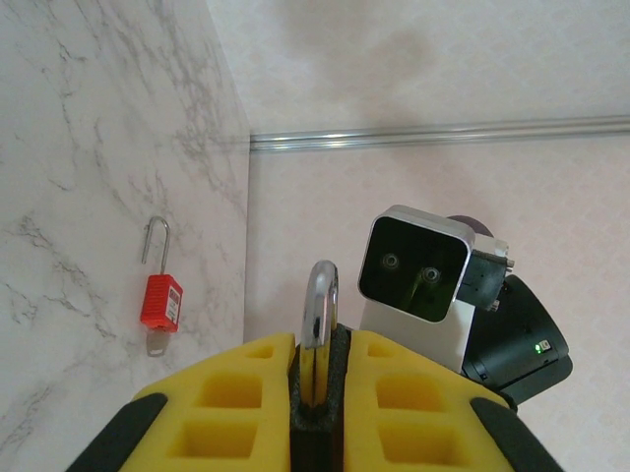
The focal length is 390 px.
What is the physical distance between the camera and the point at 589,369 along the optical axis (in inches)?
29.05

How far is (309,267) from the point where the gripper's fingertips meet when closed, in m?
0.73

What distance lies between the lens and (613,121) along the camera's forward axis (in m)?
0.87

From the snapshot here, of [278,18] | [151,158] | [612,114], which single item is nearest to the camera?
[151,158]

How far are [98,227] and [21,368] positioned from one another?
0.360 feet

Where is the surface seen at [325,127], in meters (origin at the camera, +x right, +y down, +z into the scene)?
(0.027, -0.247, 0.889)

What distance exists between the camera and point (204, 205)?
53.7cm

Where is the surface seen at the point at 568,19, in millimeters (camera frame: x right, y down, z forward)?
(403, -341, 604)

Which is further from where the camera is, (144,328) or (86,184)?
(144,328)

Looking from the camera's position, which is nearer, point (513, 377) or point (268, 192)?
point (513, 377)

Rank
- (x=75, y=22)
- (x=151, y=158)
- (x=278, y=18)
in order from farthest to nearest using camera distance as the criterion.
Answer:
(x=278, y=18) > (x=151, y=158) > (x=75, y=22)

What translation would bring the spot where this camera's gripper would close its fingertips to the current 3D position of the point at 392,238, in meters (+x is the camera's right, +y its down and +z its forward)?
(0.033, -0.028, 0.072)

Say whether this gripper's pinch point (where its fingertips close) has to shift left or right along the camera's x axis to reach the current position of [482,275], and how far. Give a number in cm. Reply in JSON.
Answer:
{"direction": "right", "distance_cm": 6.8}

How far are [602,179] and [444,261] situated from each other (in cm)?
92.8

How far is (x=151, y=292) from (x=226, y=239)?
11.58 inches

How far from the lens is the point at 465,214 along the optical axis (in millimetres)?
850

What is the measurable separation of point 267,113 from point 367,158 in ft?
0.83

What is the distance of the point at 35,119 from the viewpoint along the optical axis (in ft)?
0.74

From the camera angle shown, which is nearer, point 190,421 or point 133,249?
point 190,421

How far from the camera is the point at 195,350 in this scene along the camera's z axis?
47.4 cm

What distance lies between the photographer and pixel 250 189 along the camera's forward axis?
89.9cm

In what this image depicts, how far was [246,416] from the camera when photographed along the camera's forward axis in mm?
60

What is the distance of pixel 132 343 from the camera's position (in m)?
0.33

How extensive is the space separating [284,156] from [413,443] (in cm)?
89.0

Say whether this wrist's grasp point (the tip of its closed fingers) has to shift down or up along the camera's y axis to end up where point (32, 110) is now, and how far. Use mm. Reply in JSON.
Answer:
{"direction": "up", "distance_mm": 103}

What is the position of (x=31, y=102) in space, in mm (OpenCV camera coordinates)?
(-166, -77, 223)

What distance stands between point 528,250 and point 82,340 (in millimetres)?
831
